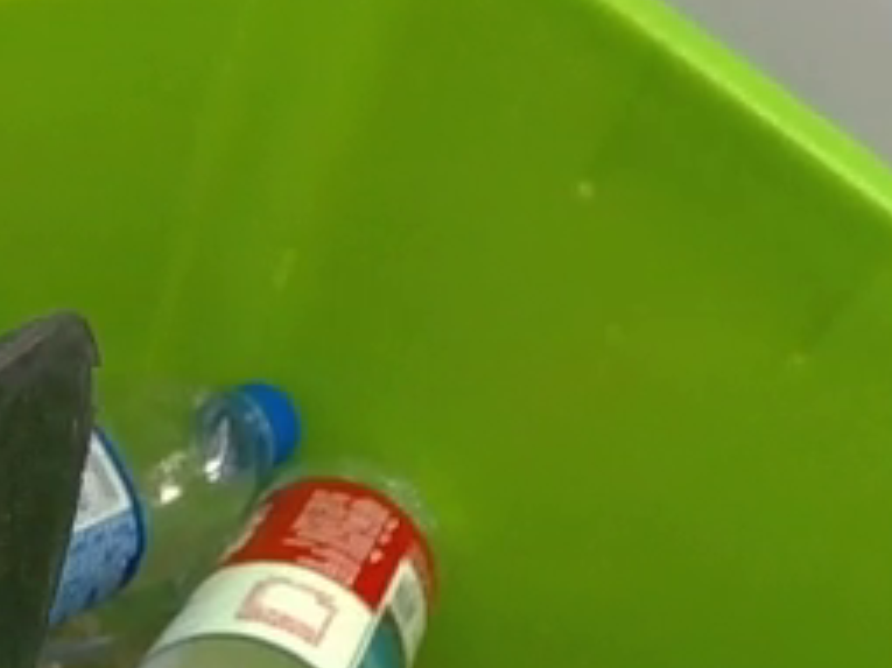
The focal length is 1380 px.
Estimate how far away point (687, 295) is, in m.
0.357
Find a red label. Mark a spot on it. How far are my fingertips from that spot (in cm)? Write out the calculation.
Where the fingertips would meet: at (501, 352), depth ≈ 14.9 cm
Red label: at (337, 529), depth ≈ 38.3 cm
Ahead = object depth − fingertip depth = 38.3 − 14.9 = 23.4 cm
Right of the fingertips ≈ -5.7 cm
Down from the fingertips ≈ 8.0 cm
Distance = √(ahead² + right² + down²) = √(23.4² + (-5.7)² + 8.0²) = 25.4 cm
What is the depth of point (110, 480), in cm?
36.4
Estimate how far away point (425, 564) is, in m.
0.401
